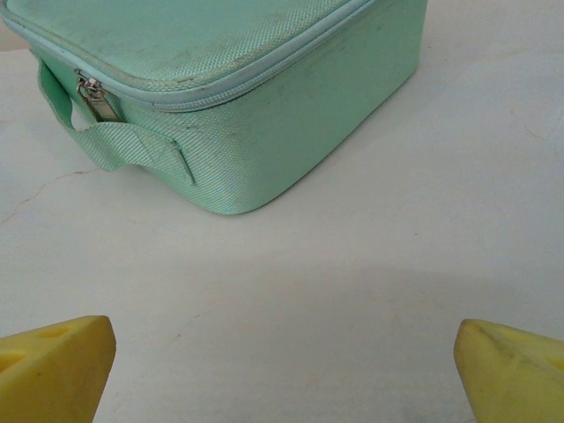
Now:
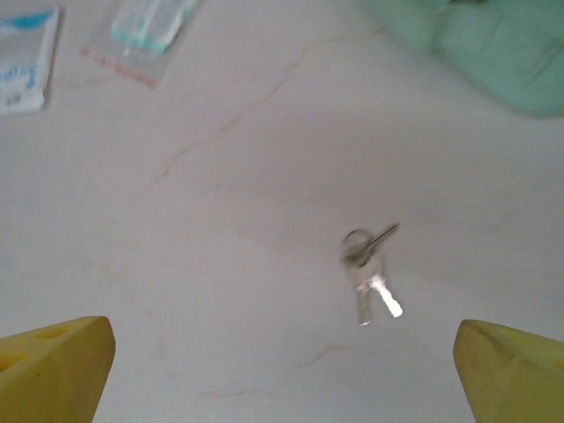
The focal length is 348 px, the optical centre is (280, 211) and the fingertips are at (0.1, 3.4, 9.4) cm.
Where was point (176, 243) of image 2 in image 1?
out of view
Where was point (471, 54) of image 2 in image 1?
[149, 164]
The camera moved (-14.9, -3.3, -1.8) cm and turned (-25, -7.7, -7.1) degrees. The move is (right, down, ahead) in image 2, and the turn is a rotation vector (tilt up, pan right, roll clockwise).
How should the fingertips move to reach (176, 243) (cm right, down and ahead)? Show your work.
Match in image 1: out of view, so can't triangulate
Depth ~ 23.6 cm
Right of the camera = (x - centre x) * depth / focal length = (176 - 280) * 23.6 / 348 = -7.1 cm
Down from the camera = (y - centre y) * depth / focal length = (243 - 211) * 23.6 / 348 = 2.2 cm
From the fingertips = (right, down, depth) - fingertips = (-7.1, 2.2, 23.6) - (0.1, 3.4, 9.4) = (-7.2, -1.2, 14.2) cm
If I closed now, would that point be between the fingertips? no
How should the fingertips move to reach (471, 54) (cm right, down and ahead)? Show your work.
Match in image 1: (149, 164)
Lens distortion: small
Without the rotation = (149, 164) rotated by (25, 7.7, 7.1) degrees = (200, -22)
Disparity in x = 200 - 471 = -271 px
Pixels from centre = 200 - 280 = -80 px
Depth = (focal length * move right - pixels from centre * move ahead) / disparity = (348 * (-14.9) - (-80) * (-1.8)) / (-271) = (-5185.2 - 144) / (-271) = -5329.2 / (-271) = 19.7 cm
Right of the camera ~ 11.0 cm
Down from the camera ~ -9.0 cm
From the fingertips = (right, down, depth) - fingertips = (11.0, -9.0, 19.7) - (0.1, 3.4, 9.4) = (10.9, -12.4, 10.3) cm
If I closed now, would that point be between the fingertips? no
